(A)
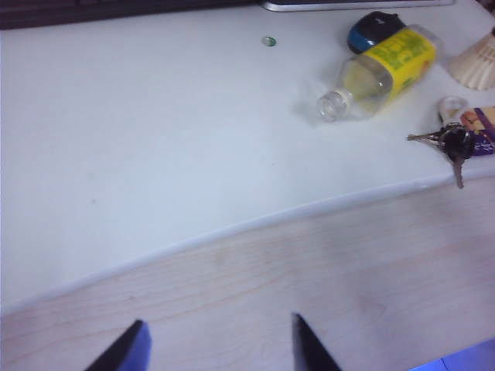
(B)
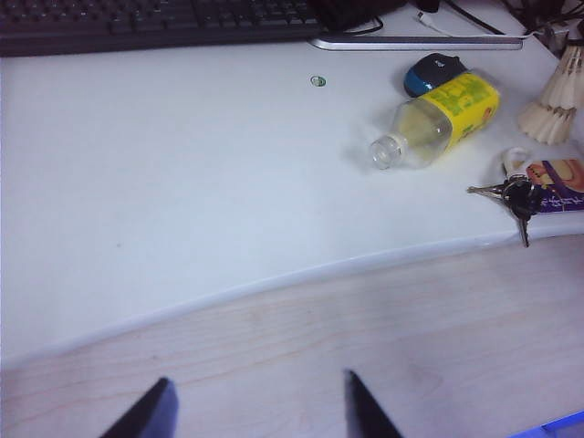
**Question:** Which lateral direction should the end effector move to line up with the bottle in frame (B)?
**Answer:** Right

